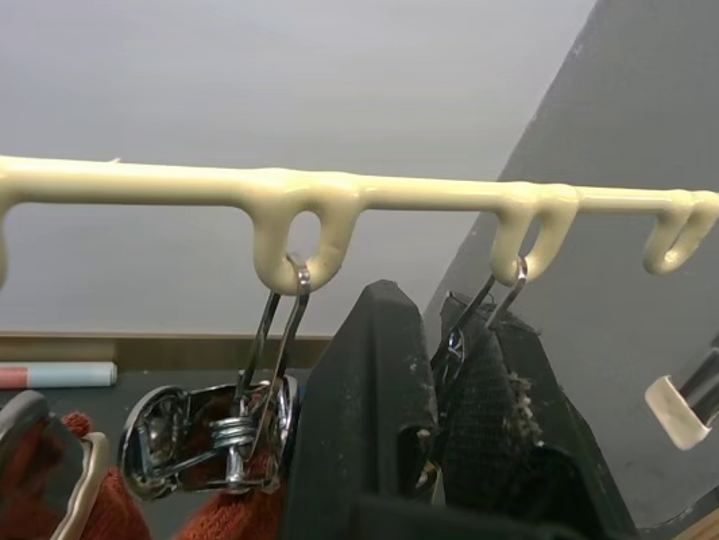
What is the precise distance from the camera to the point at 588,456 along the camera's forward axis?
0.202 ft

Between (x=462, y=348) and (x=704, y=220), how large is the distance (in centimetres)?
7.1

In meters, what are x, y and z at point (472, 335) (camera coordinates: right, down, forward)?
(0.018, 0.010, 0.085)

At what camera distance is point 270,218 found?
80mm

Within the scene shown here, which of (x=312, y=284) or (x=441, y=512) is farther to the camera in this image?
(x=312, y=284)

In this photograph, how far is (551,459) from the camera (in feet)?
0.20

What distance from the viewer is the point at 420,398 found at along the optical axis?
0.217 ft

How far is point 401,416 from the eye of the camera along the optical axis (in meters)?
0.06

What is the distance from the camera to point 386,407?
64mm

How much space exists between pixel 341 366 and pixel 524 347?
0.03 meters

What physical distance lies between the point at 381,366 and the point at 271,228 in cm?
2.7

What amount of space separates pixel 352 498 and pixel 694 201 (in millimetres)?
97

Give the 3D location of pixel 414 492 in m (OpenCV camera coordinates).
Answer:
(0.007, 0.027, 0.064)

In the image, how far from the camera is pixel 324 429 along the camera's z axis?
6.5 centimetres

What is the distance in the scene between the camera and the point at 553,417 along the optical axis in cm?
6.5

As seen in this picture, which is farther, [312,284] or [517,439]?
[312,284]

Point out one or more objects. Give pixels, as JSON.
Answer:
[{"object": "silver clip", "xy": [483, 307]}]
